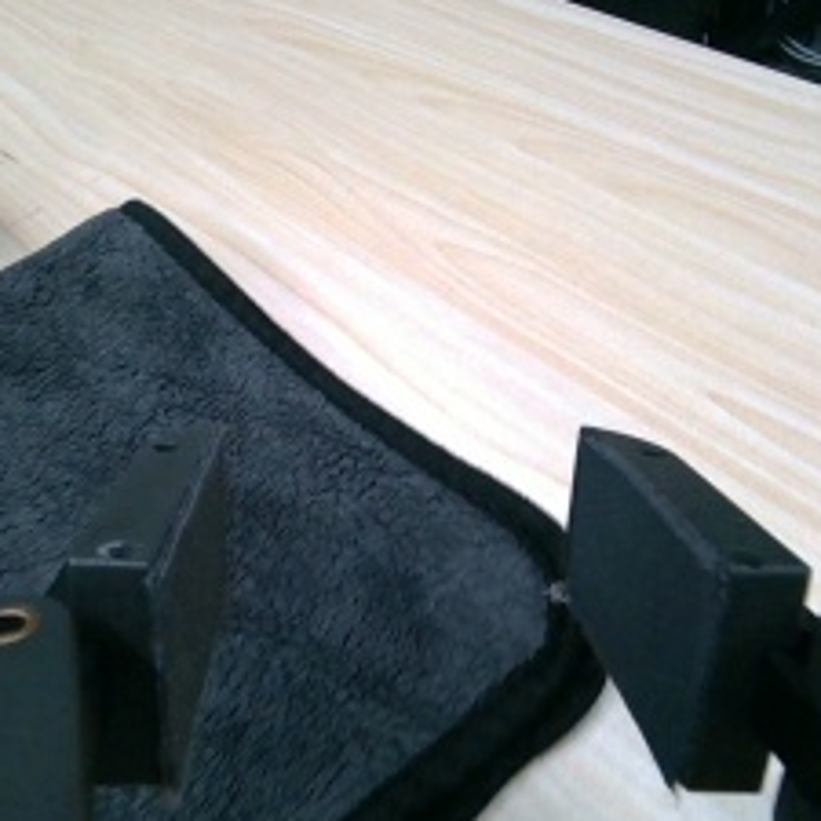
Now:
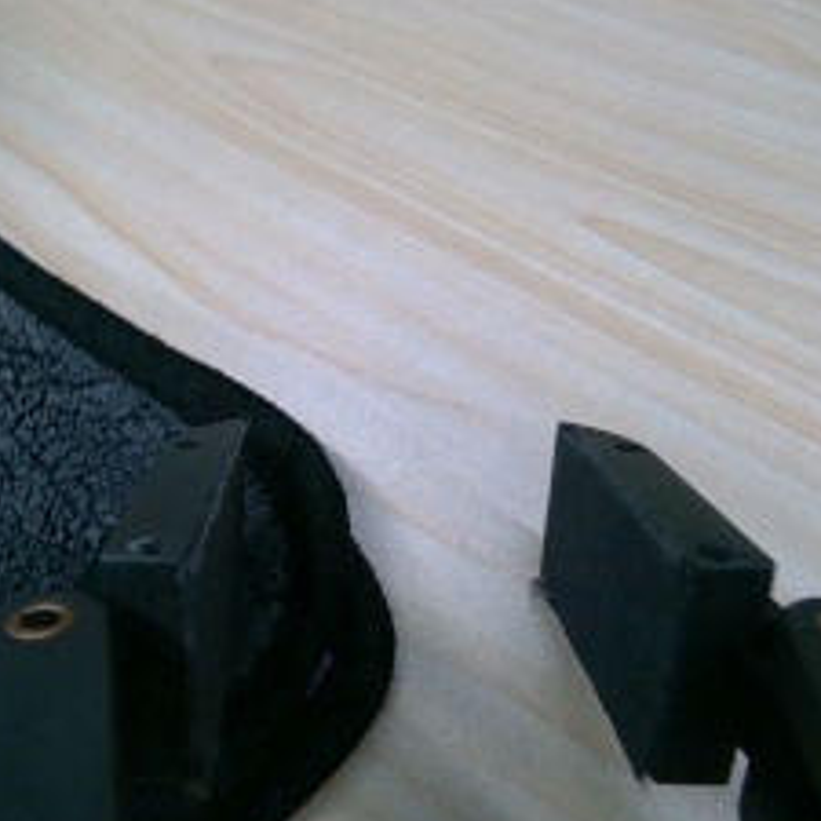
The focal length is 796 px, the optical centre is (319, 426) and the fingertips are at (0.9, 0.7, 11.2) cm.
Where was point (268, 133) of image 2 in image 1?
[485, 307]
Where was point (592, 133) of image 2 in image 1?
[714, 334]
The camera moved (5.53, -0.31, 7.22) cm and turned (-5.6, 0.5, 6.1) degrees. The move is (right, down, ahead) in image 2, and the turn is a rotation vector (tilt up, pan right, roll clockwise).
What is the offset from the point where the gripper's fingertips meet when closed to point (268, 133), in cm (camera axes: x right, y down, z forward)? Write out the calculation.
In image 1: (485, 307)
Lens distortion: small
With the camera's turn undone = (485, 307) rotated by (5.6, -0.5, -6.1) degrees = (463, 209)
Parallax in x = 463 - 268 = 195 px
Pixels from centre = 463 - 319 = 144 px
Depth = (focal length * move right - pixels from centre * move ahead) / parallax = (796 * 5.53 - 144 * 7.22) / 195 = (4401.88 - 1039.68) / 195 = 3362.2 / 195 = 17.2 cm
Right of the camera = (x - centre x) * depth / focal length = (268 - 319) * 17.2 / 796 = -1.1 cm
Down from the camera = (y - centre y) * depth / focal length = (133 - 426) * 17.2 / 796 = -6.3 cm
From the fingertips = (right, down, depth) - fingertips = (-1.1, -6.3, 17.2) - (0.9, 0.7, 11.2) = (-2.0, -7.0, 6.0) cm
Between the fingers? no
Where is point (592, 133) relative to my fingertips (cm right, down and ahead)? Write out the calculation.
In image 1: (714, 334)
Lens distortion: small
With the camera's turn undone = (714, 334) rotated by (5.6, -0.5, -6.1) degrees = (696, 213)
Parallax in x = 696 - 592 = 104 px
Pixels from centre = 696 - 319 = 377 px
Depth = (focal length * move right - pixels from centre * move ahead) / parallax = (796 * 5.53 - 377 * 7.22) / 104 = (4401.88 - 2721.94) / 104 = 1679.94 / 104 = 16.2 cm
Right of the camera = (x - centre x) * depth / focal length = (592 - 319) * 16.2 / 796 = 5.6 cm
Down from the camera = (y - centre y) * depth / focal length = (133 - 426) * 16.2 / 796 = -6.0 cm
From the fingertips = (right, down, depth) - fingertips = (5.6, -6.0, 16.2) - (0.9, 0.7, 11.2) = (4.7, -6.7, 5.0) cm
Between the fingers? no
